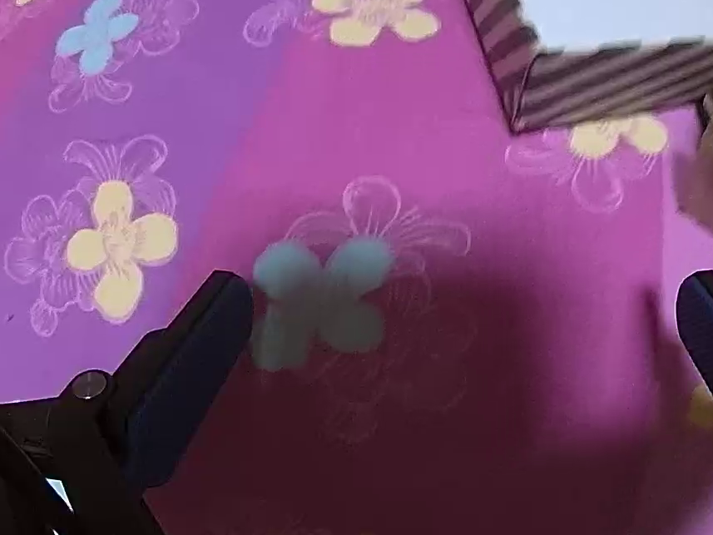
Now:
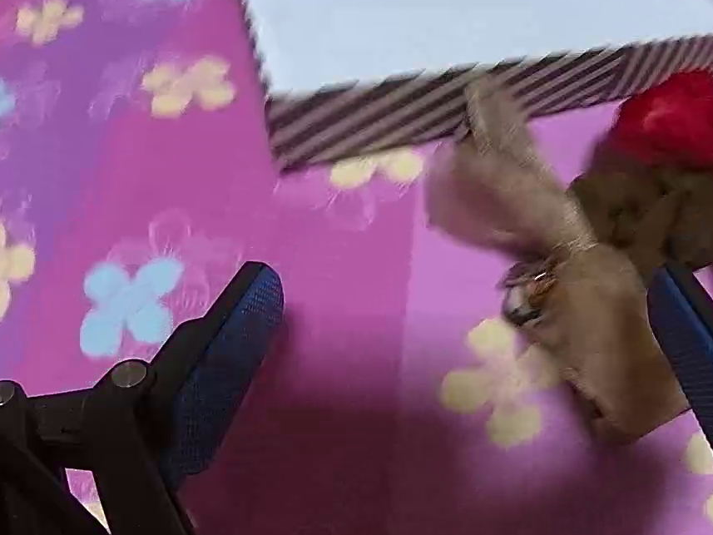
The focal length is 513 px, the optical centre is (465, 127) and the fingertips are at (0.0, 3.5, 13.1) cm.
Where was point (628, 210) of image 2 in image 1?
out of view
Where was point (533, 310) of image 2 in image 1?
out of view
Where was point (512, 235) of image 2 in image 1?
out of view
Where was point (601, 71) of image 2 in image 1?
out of view
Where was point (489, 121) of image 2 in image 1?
out of view
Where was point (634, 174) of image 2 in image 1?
out of view
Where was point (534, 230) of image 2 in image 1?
out of view
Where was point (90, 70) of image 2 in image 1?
out of view
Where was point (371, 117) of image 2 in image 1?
[636, 80]
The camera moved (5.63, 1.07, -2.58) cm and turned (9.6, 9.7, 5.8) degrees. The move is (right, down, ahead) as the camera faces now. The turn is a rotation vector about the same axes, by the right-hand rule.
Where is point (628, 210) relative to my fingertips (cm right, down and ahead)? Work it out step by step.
Same point in image 1: out of view, so can't triangulate
Estimated depth: about 17.3 cm
Right of the camera: about 5.7 cm
Down from the camera: about 2.9 cm
Offset = (right, down, depth) - fingertips = (5.7, 2.9, 17.3) - (0.0, 3.5, 13.1) = (5.7, -0.6, 4.2) cm
Between the fingers? no
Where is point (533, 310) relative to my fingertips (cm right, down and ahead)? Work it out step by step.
Same point in image 1: out of view, so can't triangulate
Estimated depth: about 15.1 cm
Right of the camera: about 2.1 cm
Down from the camera: about 5.7 cm
Offset = (right, down, depth) - fingertips = (2.1, 5.7, 15.1) - (0.0, 3.5, 13.1) = (2.1, 2.2, 2.0) cm
Between the fingers? no
